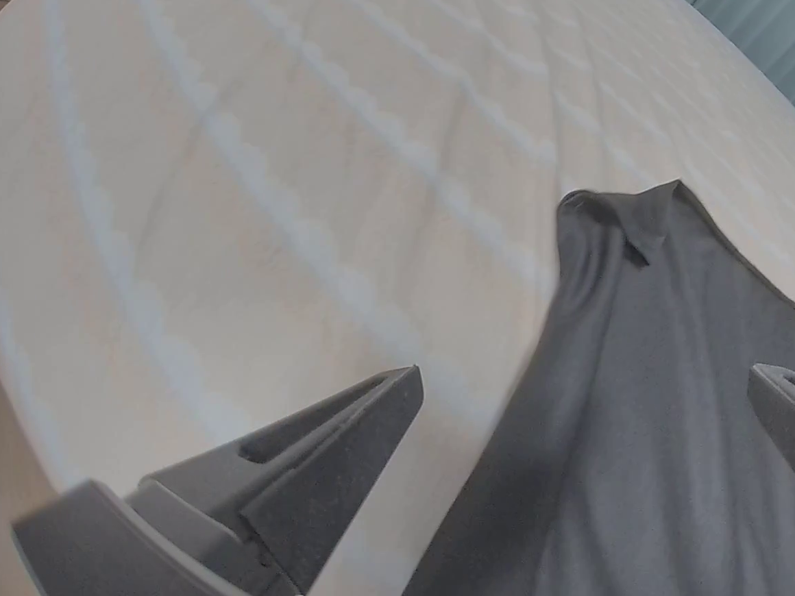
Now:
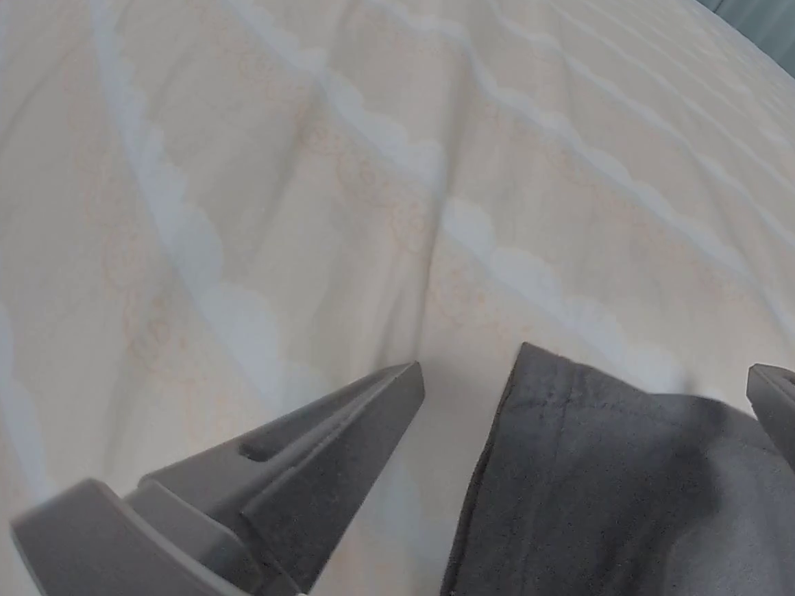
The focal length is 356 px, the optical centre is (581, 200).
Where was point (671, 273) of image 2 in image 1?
[634, 125]
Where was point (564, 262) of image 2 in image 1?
[592, 109]
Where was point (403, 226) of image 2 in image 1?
[538, 86]
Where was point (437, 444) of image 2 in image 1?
[558, 142]
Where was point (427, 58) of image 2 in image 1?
[526, 27]
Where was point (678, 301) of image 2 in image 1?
[637, 133]
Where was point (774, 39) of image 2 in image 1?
[745, 26]
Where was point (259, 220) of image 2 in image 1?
[489, 75]
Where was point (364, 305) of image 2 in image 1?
[532, 104]
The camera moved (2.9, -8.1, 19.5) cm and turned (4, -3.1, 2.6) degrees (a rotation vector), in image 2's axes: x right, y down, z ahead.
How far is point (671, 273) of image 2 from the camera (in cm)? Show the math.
Match in image 1: (634, 125)
Lens distortion: small
Without the rotation = (634, 125) rotated by (-4, 3.1, -2.6) degrees = (650, 147)
Parallax in y = 147 - 273 = -126 px
Pixels from centre = 147 - 200 = -53 px
Depth = (focal length * move down - pixels from centre * move ahead) / parallax = (356 * (-8.1) - (-53) * 19.5) / (-126) = (-2883.6 - (-1033.5)) / (-126) = -1850.1 / (-126) = 14.7 cm
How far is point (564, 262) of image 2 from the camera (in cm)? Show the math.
Match in image 1: (592, 109)
Lens distortion: small
Without the rotation = (592, 109) rotated by (-4, 3.1, -2.6) degrees = (607, 134)
Parallax in y = 134 - 262 = -128 px
Pixels from centre = 134 - 200 = -66 px
Depth = (focal length * move down - pixels from centre * move ahead) / parallax = (356 * (-8.1) - (-66) * 19.5) / (-128) = (-2883.6 - (-1287)) / (-128) = -1596.6 / (-128) = 12.5 cm
